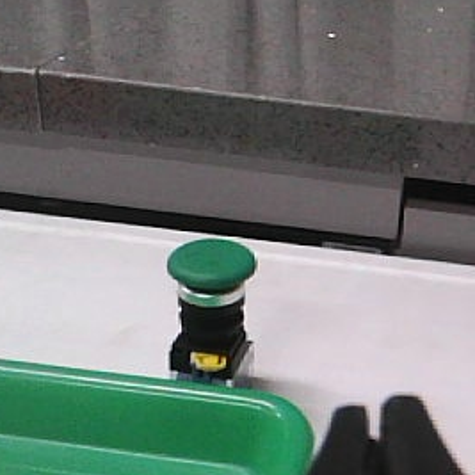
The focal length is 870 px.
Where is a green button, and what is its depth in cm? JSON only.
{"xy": [210, 265], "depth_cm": 37.7}
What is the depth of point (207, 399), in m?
0.37
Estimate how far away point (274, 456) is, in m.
0.36
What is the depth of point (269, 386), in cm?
42.8
